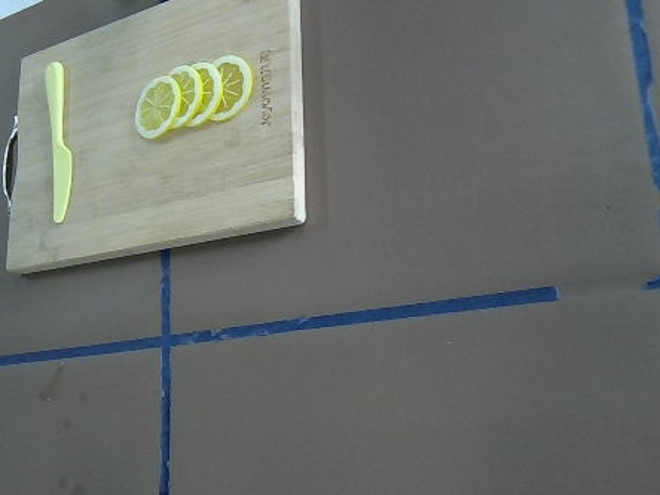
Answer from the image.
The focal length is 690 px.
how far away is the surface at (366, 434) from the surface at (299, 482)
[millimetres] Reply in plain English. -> Estimated: 65 mm.
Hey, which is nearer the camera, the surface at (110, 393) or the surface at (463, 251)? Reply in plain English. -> The surface at (463, 251) is closest.
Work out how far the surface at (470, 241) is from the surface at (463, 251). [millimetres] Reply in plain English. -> Looks like 9 mm.
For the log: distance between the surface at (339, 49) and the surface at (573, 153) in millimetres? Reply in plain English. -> The distance is about 213 mm.
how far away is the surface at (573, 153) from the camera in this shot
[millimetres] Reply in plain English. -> About 482 mm.
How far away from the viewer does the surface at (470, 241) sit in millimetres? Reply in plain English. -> Roughly 498 mm from the viewpoint.
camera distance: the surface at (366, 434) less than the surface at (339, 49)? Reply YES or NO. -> YES
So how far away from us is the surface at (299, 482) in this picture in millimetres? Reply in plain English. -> Maybe 508 mm.
